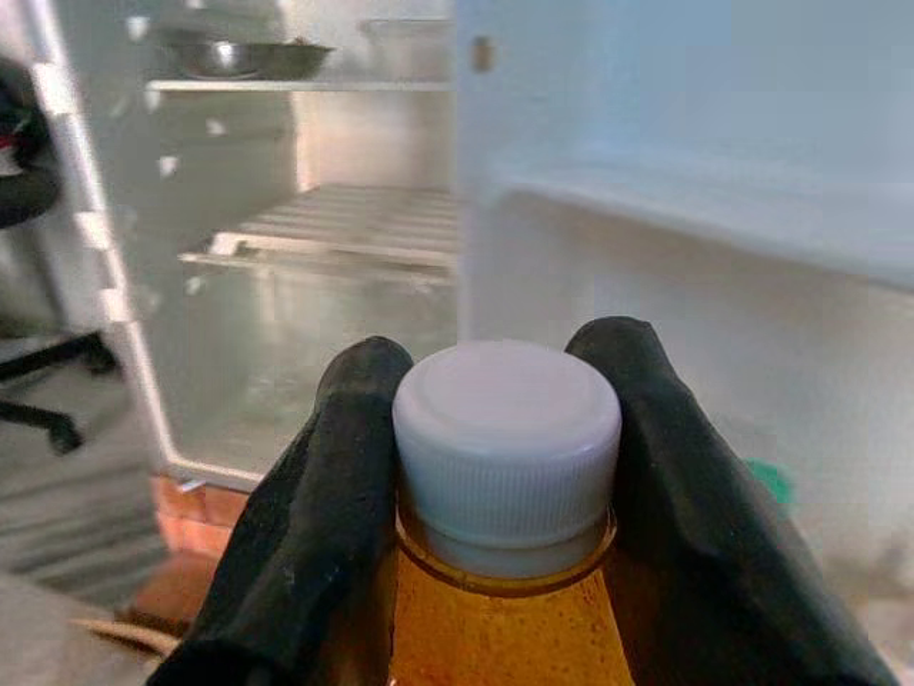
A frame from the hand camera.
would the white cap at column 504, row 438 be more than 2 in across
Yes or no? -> no
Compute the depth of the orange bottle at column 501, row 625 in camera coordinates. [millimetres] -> It's 72 mm away.
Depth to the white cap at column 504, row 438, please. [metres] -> Looks like 0.064 m.
